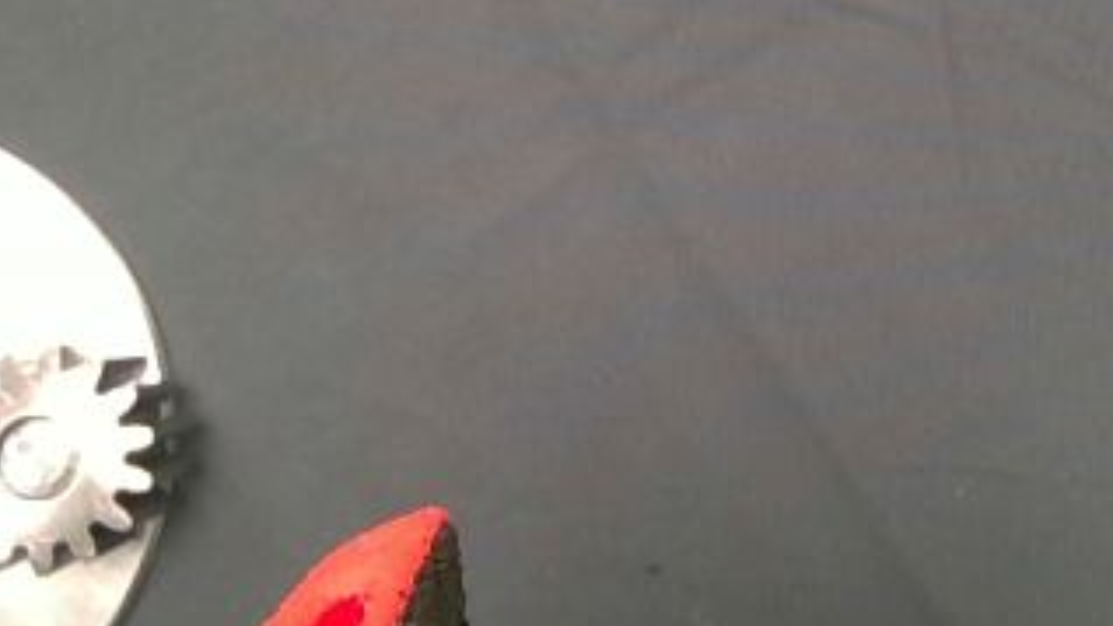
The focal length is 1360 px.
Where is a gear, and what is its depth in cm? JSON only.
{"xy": [33, 463], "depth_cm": 24.6}
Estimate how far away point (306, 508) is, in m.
0.282
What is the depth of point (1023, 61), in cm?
30.7
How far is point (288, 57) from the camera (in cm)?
28.9
